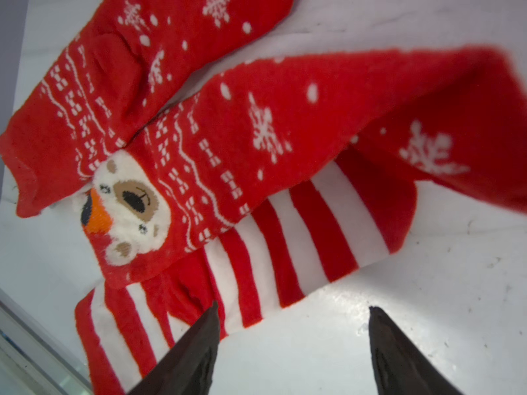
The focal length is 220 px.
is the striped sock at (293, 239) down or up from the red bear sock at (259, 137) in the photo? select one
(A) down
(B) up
(A)

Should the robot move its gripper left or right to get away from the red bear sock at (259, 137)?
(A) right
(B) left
(A)

